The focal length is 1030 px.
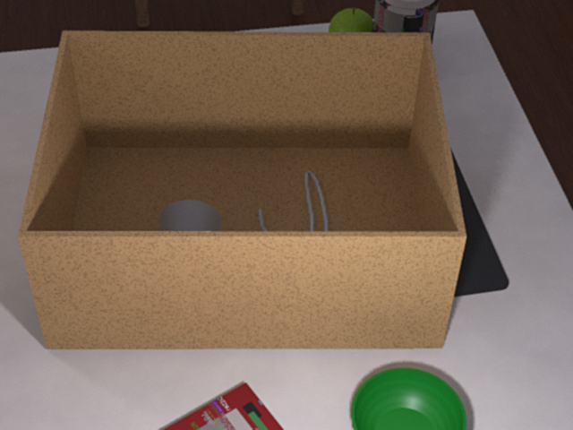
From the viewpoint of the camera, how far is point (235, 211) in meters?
1.172

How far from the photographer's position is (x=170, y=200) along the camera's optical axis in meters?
1.183

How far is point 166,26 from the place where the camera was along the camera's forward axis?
250.8cm

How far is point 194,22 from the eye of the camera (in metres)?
2.520

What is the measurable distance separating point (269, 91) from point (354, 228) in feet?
0.608

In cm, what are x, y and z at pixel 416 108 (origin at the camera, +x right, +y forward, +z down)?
(14.9, 118.4, -12.1)

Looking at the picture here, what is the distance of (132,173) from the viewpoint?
121.2 centimetres

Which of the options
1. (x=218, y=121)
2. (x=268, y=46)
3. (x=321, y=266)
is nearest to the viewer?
(x=321, y=266)

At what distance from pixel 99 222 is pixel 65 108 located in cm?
13.4

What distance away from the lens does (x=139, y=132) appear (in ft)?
4.015

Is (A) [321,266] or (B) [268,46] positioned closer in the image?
(A) [321,266]

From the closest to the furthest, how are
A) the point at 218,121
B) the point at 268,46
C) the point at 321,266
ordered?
1. the point at 321,266
2. the point at 268,46
3. the point at 218,121

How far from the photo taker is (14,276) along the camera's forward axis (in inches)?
43.67

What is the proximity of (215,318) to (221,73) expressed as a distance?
0.987ft

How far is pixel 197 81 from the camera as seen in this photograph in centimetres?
116.9

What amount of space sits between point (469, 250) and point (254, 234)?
31.8 centimetres

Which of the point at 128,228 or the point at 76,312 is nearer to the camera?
the point at 76,312

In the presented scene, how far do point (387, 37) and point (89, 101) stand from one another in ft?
1.141

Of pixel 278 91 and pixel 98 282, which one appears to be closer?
pixel 98 282

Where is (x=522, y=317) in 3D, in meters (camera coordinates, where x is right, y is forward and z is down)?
(0.247, 1.083, 0.107)

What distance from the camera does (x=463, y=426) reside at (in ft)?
3.119

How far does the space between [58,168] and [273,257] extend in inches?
10.67

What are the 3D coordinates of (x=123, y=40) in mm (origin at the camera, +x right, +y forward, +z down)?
(-178, 1126, -190)
